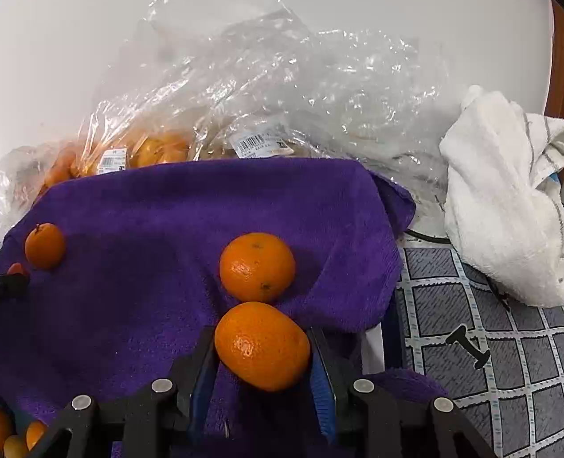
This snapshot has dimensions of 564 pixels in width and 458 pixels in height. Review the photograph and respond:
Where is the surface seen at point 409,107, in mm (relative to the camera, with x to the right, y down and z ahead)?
(137, -133, 252)

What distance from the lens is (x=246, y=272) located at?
0.453 feet

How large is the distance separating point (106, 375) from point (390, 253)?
0.173 m

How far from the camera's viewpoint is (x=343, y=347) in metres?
0.126

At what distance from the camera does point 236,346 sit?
0.302 feet

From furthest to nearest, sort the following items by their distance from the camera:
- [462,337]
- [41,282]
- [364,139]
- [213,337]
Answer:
1. [364,139]
2. [41,282]
3. [462,337]
4. [213,337]

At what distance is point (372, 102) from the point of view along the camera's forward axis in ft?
0.856

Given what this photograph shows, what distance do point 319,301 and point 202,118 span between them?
24.8 cm

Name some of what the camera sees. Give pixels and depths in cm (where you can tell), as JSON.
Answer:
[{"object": "tablecloth", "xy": [501, 362]}, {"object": "white cloth", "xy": [510, 211]}, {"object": "purple towel", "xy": [151, 247], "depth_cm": 19.1}, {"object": "stemmed mandarin", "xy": [45, 247], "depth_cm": 16.5}]

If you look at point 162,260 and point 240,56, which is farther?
point 240,56

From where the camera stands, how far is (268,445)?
9.2 cm

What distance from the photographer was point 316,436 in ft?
0.305

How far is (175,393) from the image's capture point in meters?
0.066

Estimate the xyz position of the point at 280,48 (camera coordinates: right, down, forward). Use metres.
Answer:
(0.002, -0.202, 0.255)

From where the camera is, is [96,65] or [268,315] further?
[96,65]

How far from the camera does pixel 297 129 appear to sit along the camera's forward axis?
240 mm

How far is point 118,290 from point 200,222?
82mm

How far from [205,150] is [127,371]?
203 mm
